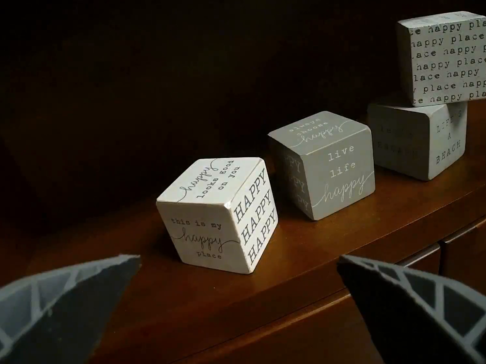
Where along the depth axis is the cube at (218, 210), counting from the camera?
24.9 cm
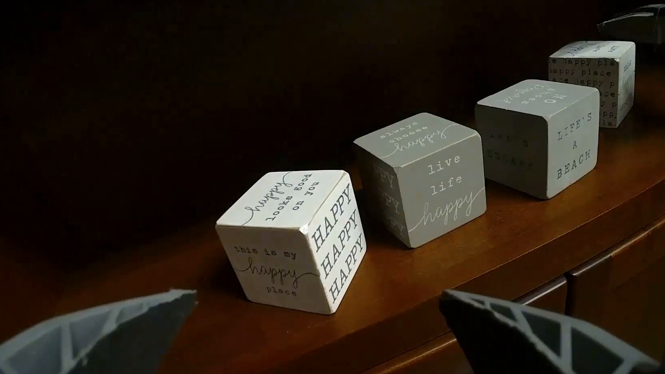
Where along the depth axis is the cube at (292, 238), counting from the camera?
25.1 cm
